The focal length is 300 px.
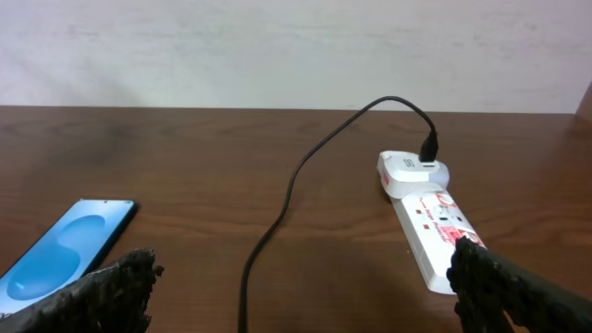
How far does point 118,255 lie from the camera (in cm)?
29.6

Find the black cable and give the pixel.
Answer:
[288,198]

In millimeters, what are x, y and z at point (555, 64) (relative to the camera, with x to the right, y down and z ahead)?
(488, -188, 552)

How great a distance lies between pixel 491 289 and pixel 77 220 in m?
0.38

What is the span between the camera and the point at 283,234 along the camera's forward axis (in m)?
0.32

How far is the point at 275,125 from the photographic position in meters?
0.55

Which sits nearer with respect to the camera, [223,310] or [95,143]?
[223,310]

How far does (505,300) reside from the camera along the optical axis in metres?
0.07

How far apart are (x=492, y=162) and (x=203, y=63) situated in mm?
514

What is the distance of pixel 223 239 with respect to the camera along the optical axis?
1.038 ft

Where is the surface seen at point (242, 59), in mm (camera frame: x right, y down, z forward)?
(-93, -195, 555)

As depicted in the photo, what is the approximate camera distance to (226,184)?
395mm

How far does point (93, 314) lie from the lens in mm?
69

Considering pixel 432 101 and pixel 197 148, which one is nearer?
pixel 197 148

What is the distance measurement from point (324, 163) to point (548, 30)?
47.2cm

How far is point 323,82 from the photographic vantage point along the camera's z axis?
57.6 cm

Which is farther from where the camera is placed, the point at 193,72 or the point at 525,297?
the point at 193,72

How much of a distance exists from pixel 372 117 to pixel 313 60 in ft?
0.51

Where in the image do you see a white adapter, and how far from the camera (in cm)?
(407,168), 33.1 cm
